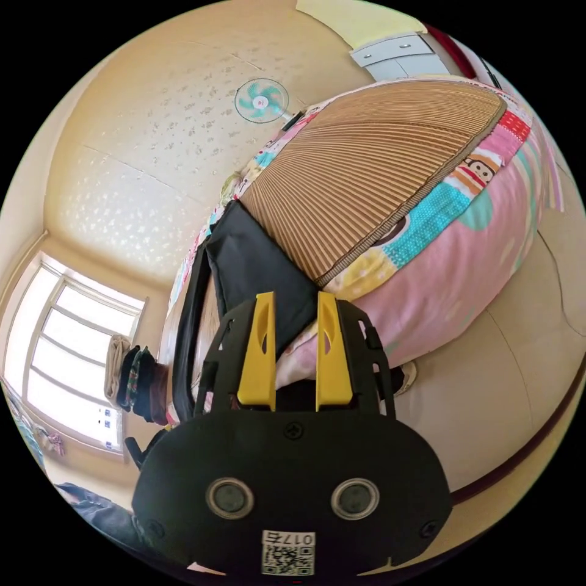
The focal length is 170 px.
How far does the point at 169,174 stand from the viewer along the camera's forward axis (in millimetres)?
1110

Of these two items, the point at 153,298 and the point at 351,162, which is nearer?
the point at 351,162

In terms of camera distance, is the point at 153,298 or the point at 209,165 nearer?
the point at 209,165

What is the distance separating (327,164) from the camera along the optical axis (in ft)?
1.029

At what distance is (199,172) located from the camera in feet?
3.967

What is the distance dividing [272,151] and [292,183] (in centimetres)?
77.6

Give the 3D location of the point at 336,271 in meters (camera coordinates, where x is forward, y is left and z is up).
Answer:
(0.208, -0.056, 0.036)

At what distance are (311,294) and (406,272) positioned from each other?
115 mm

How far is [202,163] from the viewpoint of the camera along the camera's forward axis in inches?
45.38

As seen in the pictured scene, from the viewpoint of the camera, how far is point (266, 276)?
0.300 m

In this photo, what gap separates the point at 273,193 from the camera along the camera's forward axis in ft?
1.555

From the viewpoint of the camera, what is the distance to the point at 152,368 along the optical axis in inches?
26.67

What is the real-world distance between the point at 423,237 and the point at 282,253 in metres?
0.213

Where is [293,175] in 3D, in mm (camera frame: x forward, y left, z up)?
(421, -7, 360)

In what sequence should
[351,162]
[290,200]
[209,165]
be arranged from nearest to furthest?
[351,162] < [290,200] < [209,165]

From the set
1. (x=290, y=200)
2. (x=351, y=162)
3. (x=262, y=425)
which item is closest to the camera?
(x=262, y=425)

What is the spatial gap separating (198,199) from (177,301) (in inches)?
41.50

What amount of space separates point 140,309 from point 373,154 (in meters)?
2.698

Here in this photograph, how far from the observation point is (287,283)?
252 millimetres

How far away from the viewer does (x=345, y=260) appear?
8.00 inches

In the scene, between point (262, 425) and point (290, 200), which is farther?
point (290, 200)

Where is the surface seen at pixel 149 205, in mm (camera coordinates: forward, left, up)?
(1244, 1471, 979)

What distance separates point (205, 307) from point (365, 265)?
0.499 meters
